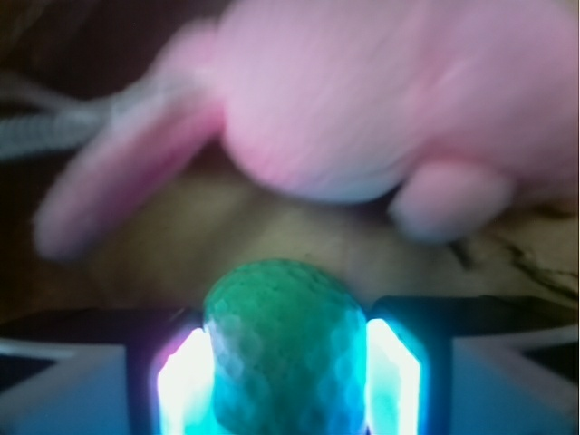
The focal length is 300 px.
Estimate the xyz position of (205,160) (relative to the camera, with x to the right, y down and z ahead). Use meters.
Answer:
(-0.020, -0.017, 0.085)

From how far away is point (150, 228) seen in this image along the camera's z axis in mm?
89

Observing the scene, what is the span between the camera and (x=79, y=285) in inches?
3.73

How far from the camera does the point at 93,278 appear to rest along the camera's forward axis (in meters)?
0.09

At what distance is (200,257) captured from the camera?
0.283 ft

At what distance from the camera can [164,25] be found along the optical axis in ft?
0.28

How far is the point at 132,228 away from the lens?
90 millimetres

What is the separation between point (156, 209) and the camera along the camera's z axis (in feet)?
0.29

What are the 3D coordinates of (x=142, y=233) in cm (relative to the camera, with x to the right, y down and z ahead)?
(-4.0, 0.3, 8.9)

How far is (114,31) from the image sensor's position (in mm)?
88

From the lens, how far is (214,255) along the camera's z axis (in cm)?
8.5
